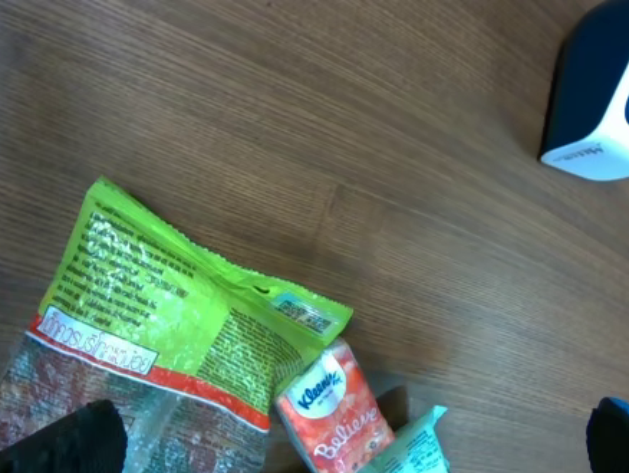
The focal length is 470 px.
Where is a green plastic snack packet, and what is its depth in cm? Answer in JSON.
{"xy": [171, 332], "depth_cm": 20.8}
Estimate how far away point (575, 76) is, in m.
0.340
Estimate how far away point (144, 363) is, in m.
0.207
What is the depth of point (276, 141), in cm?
26.3
